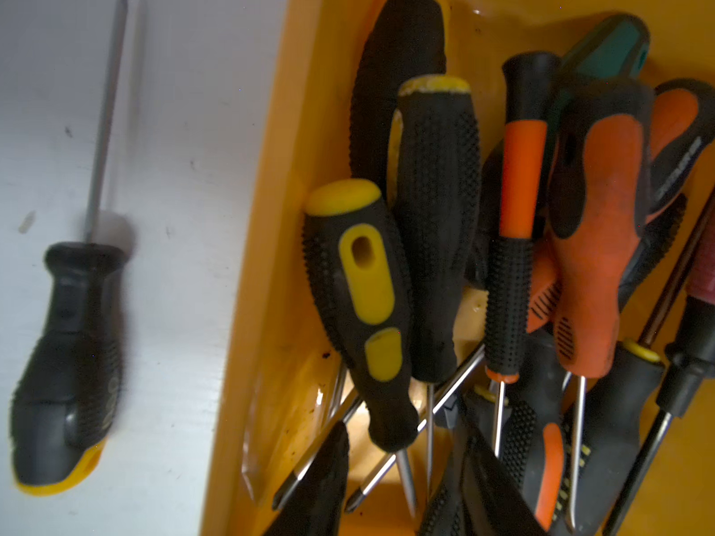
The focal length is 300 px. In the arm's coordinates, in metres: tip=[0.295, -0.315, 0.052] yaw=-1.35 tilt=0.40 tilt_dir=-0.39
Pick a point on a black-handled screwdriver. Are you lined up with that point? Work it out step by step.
Black-handled screwdriver: pixel (65, 395)
Going straight down, the gripper lands at: (402, 432)
Error right in the image ≈ -0.101 m
Error up in the image ≈ 0.013 m
Image right, in the arm's axes = (cos(yaw), sin(yaw)) = (cos(-1.35), sin(-1.35)) = (0.219, -0.976)
Image up, in the arm's axes = (-sin(yaw), cos(yaw)) = (0.976, 0.219)
Move = error right * image right + error up * image up = -0.101 * (0.219, -0.976) + 0.013 * (0.976, 0.219) = (-0.009, 0.101) m
Target = tip + move = (0.295, -0.315) + (-0.009, 0.101) = (0.286, -0.214) m
Distance to move = sqrt((-0.009)^2 + 0.101^2) = 0.101 m
Lined up (within 0.02 m)? 0.101 >= 0.02, so no
